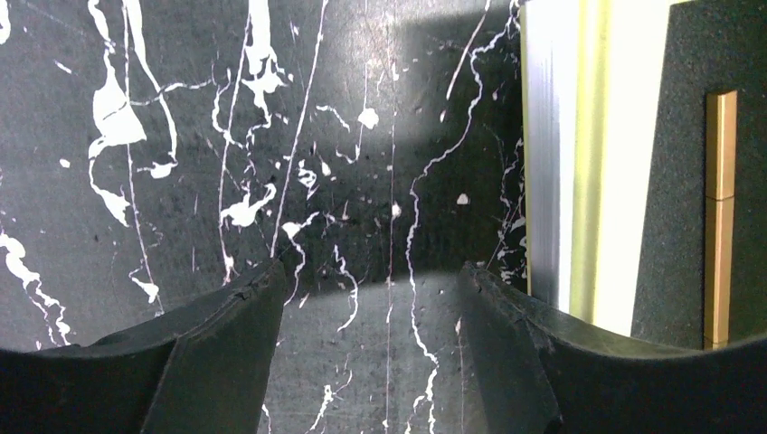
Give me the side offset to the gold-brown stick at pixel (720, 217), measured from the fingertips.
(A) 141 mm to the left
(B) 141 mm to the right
(B)
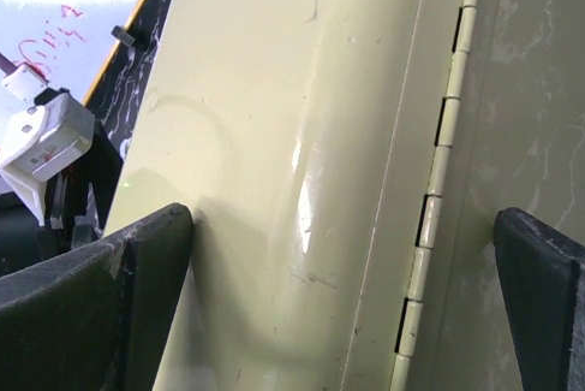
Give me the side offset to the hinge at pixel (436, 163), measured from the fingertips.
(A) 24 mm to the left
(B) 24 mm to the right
(B)
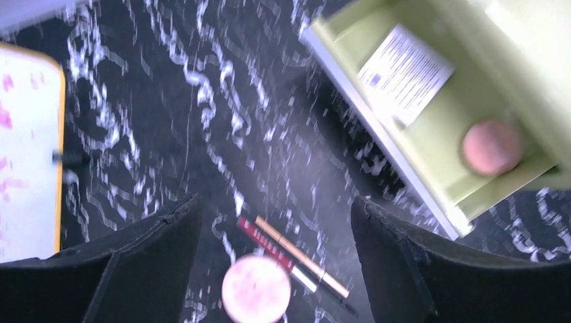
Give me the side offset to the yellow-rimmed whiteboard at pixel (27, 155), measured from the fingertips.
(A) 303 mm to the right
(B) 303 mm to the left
(B)
